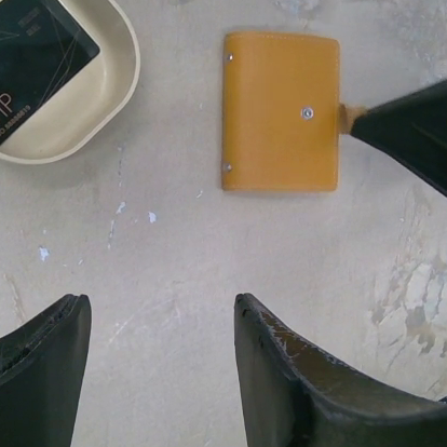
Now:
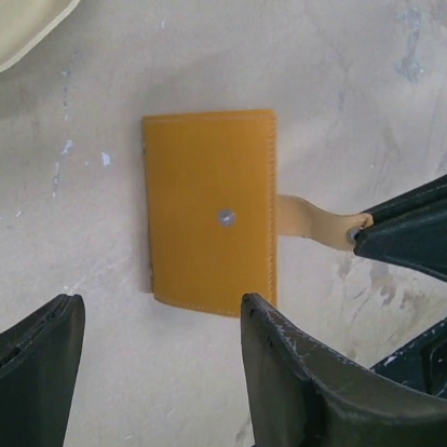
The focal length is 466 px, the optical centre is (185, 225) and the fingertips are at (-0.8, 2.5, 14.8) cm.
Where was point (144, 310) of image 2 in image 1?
[185, 347]
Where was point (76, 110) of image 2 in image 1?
[128, 178]
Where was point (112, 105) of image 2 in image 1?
[158, 173]
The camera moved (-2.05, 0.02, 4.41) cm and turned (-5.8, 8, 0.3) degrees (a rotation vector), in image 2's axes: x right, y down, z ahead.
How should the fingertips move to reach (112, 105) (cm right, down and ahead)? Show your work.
Match in image 1: (158, 173)
Lens distortion: small
Corrected for the turn = (158, 173) rotated by (5.8, -8, -0.3) degrees = (90, 123)
Disparity in x = 90 - 112 = -22 px
Pixels from centre = 90 - 185 = -95 px
Depth = (focal length * move right - pixels from centre * move ahead) / disparity = (466 * (-2.05) - (-95) * 4.41) / (-22) = (-955.3 - (-418.95)) / (-22) = -536.35 / (-22) = 24.4 cm
Right of the camera = (x - centre x) * depth / focal length = (112 - 185) * 24.4 / 466 = -3.8 cm
Down from the camera = (y - centre y) * depth / focal length = (105 - 225) * 24.4 / 466 = -6.3 cm
Offset = (right, down, depth) - fingertips = (-3.8, -6.3, 24.4) - (-0.8, 2.5, 14.8) = (-3.0, -8.8, 9.6) cm
Between the fingers? no
